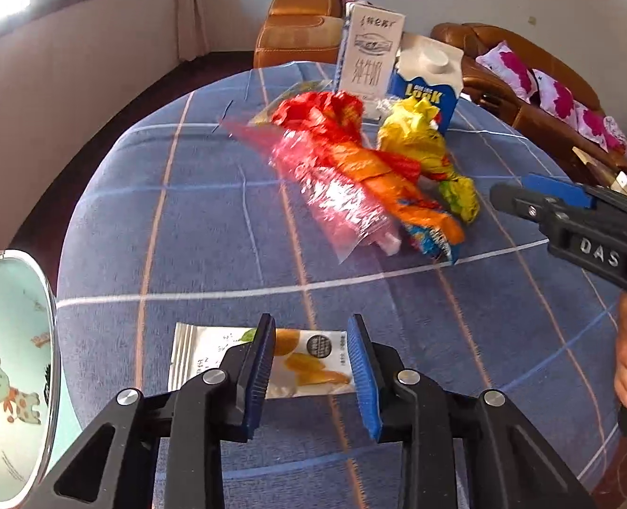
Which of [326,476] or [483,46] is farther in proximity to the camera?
[483,46]

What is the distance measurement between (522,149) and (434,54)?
0.205m

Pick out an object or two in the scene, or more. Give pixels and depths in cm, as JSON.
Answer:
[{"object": "blue checked tablecloth", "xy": [197, 234], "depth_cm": 17.2}, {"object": "white snack packet", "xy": [305, 363], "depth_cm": 12.3}]

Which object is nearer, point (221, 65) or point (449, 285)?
point (449, 285)

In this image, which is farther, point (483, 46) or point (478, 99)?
point (483, 46)

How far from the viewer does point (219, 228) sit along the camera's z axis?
17.8cm

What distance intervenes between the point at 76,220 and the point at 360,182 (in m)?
0.203

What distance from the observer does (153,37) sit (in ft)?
4.336

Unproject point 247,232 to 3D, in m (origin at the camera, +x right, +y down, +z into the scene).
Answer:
(-0.042, -0.014, 0.180)

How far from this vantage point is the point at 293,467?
0.325 ft

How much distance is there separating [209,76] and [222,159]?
2.192 meters

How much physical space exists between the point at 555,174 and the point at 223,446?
1.527 ft

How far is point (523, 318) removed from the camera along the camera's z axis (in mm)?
162

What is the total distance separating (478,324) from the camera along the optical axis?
15.7 cm

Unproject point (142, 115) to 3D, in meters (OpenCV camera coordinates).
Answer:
(-1.099, -0.893, 1.488)

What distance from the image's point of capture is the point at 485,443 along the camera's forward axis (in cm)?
5.0

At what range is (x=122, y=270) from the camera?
14.5 cm

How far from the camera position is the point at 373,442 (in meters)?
0.111
